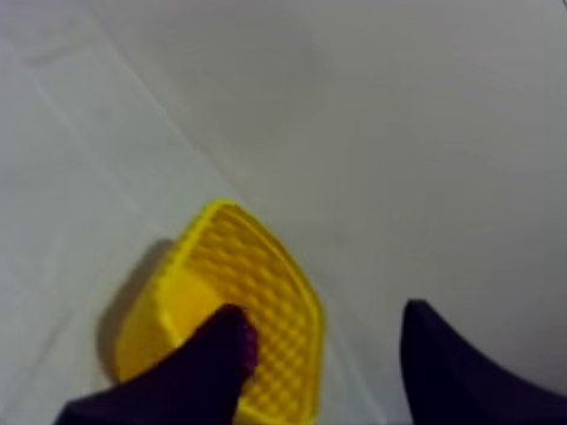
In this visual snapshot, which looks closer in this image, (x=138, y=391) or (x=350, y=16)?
(x=138, y=391)

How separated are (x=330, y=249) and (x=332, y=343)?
150 mm

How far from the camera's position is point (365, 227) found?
706mm

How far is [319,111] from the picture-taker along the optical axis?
2.071 feet

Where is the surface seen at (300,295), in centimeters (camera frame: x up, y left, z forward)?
(-9.2, -1.8, 50.5)

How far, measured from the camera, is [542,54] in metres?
0.533

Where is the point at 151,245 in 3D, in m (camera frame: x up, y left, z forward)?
(-0.037, 0.146, 0.499)

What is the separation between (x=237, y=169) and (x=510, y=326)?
0.557 m

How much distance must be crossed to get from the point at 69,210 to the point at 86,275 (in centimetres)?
7.1

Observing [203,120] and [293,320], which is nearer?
[293,320]

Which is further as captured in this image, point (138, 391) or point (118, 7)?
point (118, 7)

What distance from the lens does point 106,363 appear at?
0.366 m

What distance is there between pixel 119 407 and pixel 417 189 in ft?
2.088

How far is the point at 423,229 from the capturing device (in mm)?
692

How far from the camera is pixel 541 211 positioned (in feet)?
2.109

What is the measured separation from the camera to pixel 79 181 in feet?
1.507

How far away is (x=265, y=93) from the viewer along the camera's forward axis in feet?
2.072

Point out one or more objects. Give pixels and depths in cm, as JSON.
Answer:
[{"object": "basket", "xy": [253, 283], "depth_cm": 51.8}]
